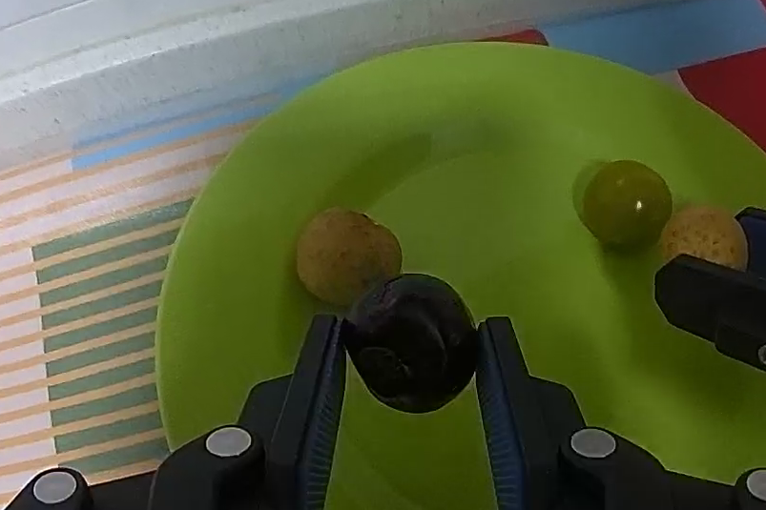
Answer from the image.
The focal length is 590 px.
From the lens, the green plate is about 20.5 centimeters away.
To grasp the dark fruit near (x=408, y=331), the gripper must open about 2.4 centimeters.
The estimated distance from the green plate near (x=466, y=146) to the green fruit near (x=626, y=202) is 6.0 centimeters.
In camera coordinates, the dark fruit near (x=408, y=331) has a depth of 10.6 centimeters.
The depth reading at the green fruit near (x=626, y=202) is 17.4 centimeters.
